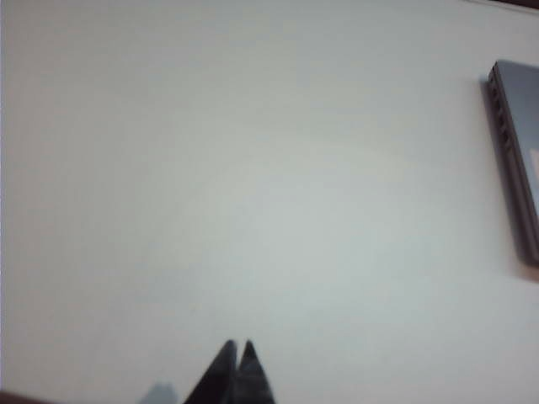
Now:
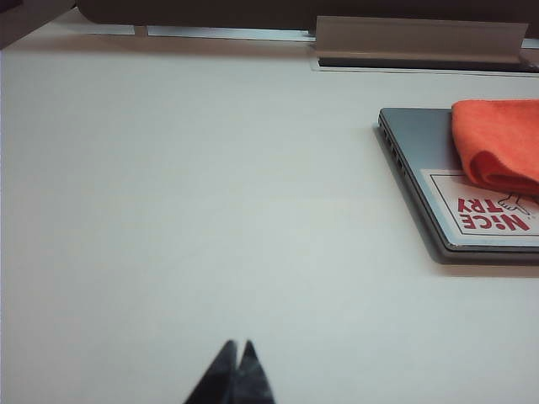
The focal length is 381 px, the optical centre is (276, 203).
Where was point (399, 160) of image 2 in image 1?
[506, 131]
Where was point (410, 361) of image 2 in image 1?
[473, 368]
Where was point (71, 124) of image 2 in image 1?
[148, 21]
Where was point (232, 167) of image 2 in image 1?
[312, 105]
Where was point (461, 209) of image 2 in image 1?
out of view
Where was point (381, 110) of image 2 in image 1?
[497, 63]
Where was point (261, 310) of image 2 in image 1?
[325, 278]
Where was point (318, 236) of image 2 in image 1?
[396, 206]
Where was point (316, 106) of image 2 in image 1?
[417, 42]
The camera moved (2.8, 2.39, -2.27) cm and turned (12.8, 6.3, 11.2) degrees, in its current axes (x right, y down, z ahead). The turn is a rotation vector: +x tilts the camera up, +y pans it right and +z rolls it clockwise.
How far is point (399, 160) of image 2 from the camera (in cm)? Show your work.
Same point in image 1: (506, 131)
Lens distortion: small
Corrected for the turn = (506, 131) rotated by (-12.8, -6.3, -11.2) degrees = (438, 182)
Shift in x = 438 - 399 = 39 px
Pixels from centre = 438 - 276 = 162 px
Depth = (focal length * move right - pixels from centre * move ahead) / shift = (381 * 2.8 - 162 * (-2.27)) / 39 = (1066.8 - (-367.74)) / 39 = 1434.54 / 39 = 36.8 cm
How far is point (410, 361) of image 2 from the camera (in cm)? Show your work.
Same point in image 1: (473, 368)
Lens distortion: small
Corrected for the turn = (473, 368) rotated by (-12.8, -6.3, -11.2) degrees = (480, 425)
Shift in x = 480 - 410 = 70 px
Pixels from centre = 480 - 276 = 204 px
Depth = (focal length * move right - pixels from centre * move ahead) / shift = (381 * 2.8 - 204 * (-2.27)) / 70 = (1066.8 - (-463.08)) / 70 = 1529.88 / 70 = 21.9 cm
